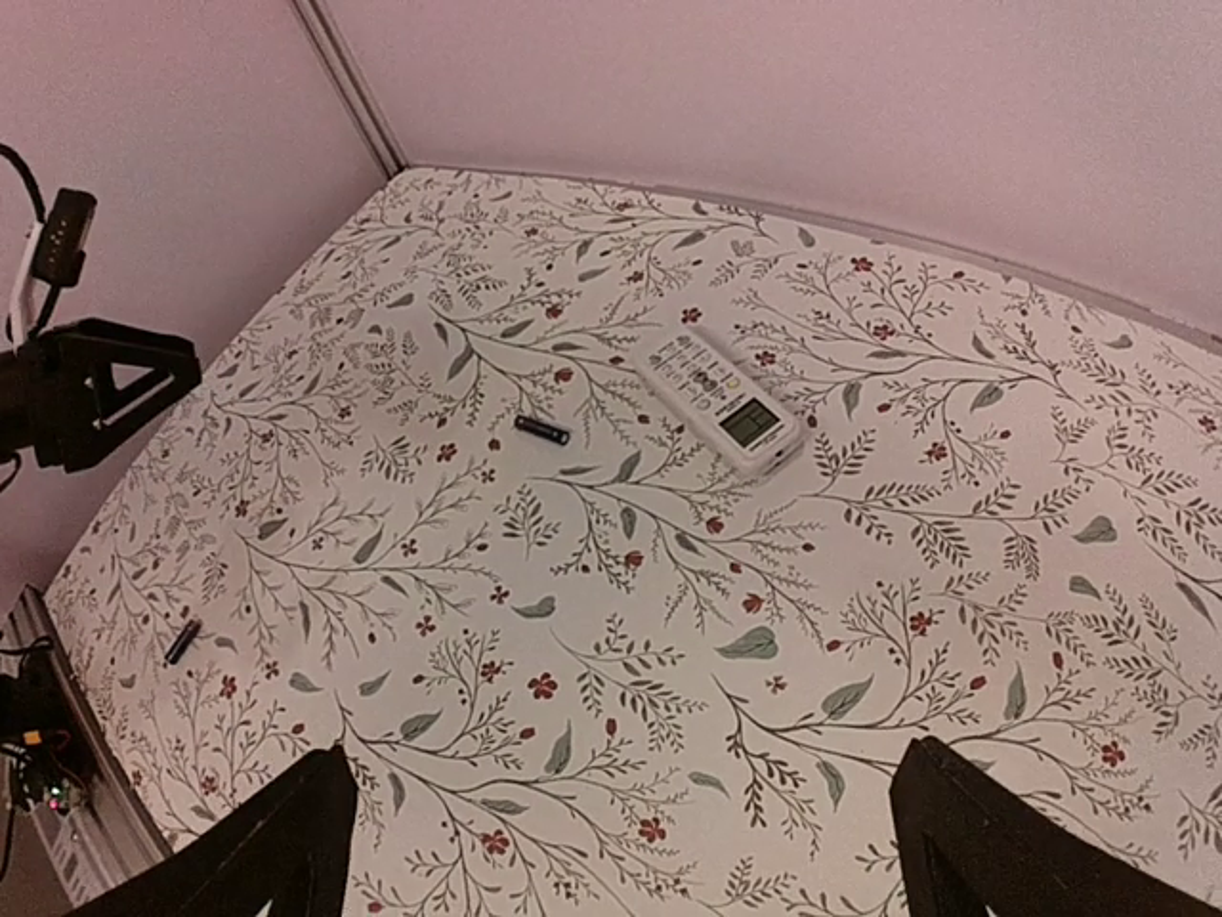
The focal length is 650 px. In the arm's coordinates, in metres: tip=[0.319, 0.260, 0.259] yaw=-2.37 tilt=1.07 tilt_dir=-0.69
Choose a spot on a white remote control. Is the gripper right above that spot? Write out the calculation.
White remote control: pixel (701, 386)
Spot straight below the gripper: (716, 839)
Error right in the image ≈ 0.015 m (measured in the arm's xy plane; from this camera angle, the point appears left of the landing spot)
Error up in the image ≈ 0.273 m
Image right, in the arm's axes = (cos(yaw), sin(yaw)) = (cos(-2.37), sin(-2.37)) = (-0.717, -0.697)
Image up, in the arm's axes = (-sin(yaw), cos(yaw)) = (0.697, -0.717)
Move = error right · image right + error up · image up = 0.015 · (-0.717, -0.697) + 0.273 · (0.697, -0.717) = (0.180, -0.206) m
New position = tip + move = (0.319, 0.260) + (0.180, -0.206) = (0.499, 0.054) m
Distance to move = √(0.180² + (-0.206)²) = 0.274 m
Lined up (within 0.02 m)? 0.274 ≥ 0.02, so no
